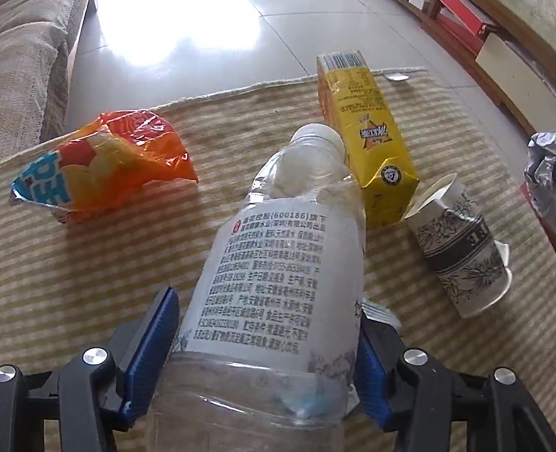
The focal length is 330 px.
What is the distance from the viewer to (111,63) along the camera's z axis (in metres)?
0.968

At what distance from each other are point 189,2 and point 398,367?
64.80 inches

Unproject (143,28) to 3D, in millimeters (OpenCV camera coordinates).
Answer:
(-555, -826, 1092)

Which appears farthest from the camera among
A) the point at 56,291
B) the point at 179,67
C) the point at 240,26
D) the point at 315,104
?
the point at 240,26

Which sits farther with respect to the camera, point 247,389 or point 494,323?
point 494,323

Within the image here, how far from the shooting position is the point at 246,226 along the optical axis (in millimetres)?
111

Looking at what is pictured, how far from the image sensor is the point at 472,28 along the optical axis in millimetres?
980

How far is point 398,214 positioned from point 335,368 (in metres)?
0.150

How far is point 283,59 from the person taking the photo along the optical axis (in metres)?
1.033

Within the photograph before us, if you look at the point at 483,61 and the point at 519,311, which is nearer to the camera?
the point at 519,311

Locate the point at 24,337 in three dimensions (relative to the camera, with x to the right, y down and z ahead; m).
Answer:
(-0.170, 0.078, 0.161)

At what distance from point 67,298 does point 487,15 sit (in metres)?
1.580

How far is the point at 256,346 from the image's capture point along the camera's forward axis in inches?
3.18

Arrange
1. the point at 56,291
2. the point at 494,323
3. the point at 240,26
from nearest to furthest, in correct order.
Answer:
the point at 56,291 < the point at 494,323 < the point at 240,26

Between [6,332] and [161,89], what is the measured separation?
92.5 cm

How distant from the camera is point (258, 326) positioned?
0.276 feet

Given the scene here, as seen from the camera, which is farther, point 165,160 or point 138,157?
point 165,160

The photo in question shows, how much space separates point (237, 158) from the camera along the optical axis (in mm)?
245

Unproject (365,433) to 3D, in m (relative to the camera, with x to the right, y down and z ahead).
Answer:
(0.055, 0.126, 0.163)

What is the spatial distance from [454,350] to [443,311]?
3.1 centimetres

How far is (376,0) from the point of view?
142.8 cm

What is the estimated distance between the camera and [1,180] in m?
0.211

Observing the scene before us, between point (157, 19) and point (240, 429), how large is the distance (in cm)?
151.6
